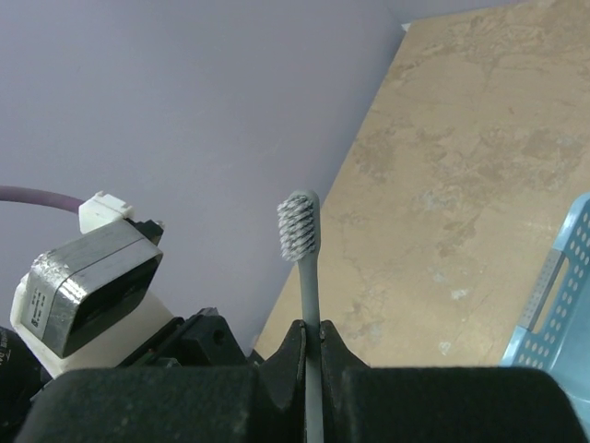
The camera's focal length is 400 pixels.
Query: Work out how far the surface at [199, 320] is from the camera's viewpoint.
1) 127mm
2) 204mm
Result: 2)
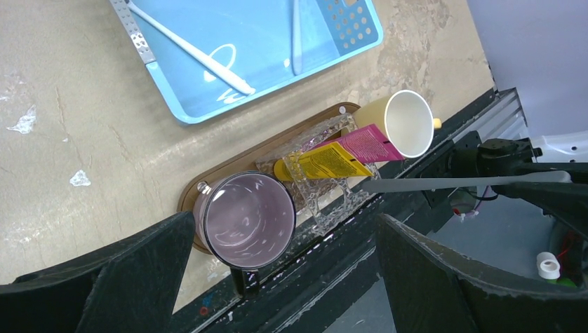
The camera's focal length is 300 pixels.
Query: Work out how far the surface at [489, 240] is from the camera's viewpoint.
1) 2333mm
2) 960mm
3) 616mm
4) 1497mm
Result: 3)
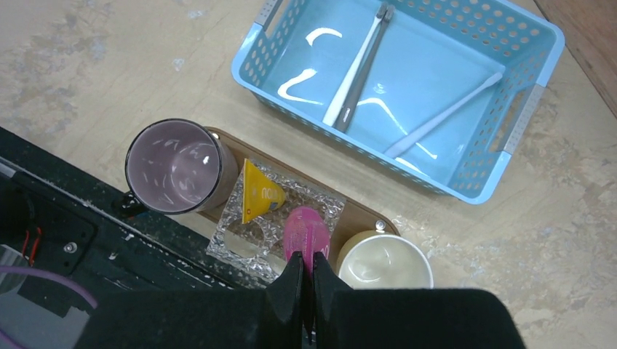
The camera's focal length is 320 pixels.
Query: Work out how far the surface at [339, 65] is from the camera's viewpoint.
1) 406mm
2) 147mm
3) 244mm
Result: 1)
